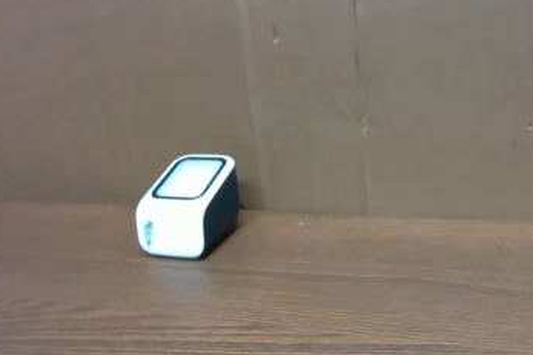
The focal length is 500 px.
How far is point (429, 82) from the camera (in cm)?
56.7
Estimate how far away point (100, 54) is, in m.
0.668
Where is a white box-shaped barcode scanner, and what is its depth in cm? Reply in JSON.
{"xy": [188, 209], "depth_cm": 55.3}
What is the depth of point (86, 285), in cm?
53.4
